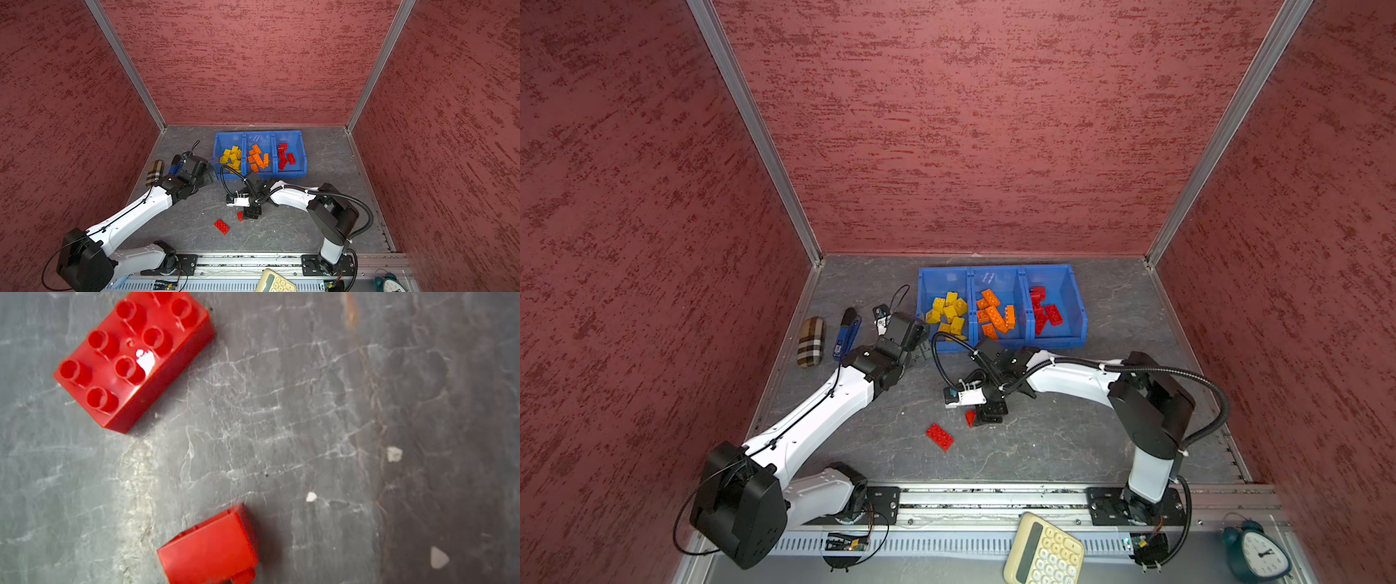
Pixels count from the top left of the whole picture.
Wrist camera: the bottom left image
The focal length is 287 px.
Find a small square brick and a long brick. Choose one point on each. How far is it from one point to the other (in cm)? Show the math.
Small square brick: pixel (207, 555), depth ≈ 10.1 cm
Long brick: pixel (135, 348), depth ≈ 12.0 cm
Gap across the image ≈ 8.2 cm
Depth gap = 12.0 - 10.1 = 1.9 cm
Total distance = √(gap across the image² + depth gap²) = √(8.2² + 1.9²) = 8.4 cm
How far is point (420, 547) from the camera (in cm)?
13.1
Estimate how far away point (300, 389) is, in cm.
13.8
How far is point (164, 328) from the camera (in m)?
0.121
